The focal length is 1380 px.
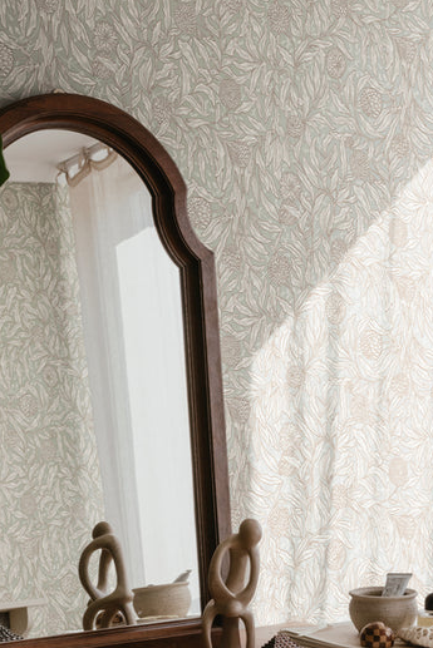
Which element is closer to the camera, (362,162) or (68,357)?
(68,357)

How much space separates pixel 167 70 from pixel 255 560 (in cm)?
100

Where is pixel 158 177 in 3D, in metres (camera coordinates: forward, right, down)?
(2.69, -0.11, -0.28)

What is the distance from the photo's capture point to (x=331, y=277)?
303 centimetres

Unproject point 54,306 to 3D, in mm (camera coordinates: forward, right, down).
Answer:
(2507, -290, -31)

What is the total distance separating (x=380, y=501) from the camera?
309 cm

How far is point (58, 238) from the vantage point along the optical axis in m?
2.52

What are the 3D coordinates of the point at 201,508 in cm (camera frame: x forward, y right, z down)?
(267, -3, 36)

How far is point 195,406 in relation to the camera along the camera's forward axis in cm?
270

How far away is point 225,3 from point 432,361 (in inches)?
37.4

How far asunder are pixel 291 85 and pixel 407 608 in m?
1.20

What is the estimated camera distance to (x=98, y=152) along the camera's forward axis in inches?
103

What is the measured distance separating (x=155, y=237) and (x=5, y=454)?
54 centimetres

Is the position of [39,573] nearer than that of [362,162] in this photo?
Yes

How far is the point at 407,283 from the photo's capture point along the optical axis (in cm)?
317

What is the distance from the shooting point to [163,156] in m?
2.69

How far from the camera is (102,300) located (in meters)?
2.57

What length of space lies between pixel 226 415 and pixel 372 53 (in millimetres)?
909

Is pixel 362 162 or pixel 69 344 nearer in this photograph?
pixel 69 344

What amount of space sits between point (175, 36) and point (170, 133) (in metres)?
0.19

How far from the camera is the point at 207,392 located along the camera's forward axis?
8.84 ft
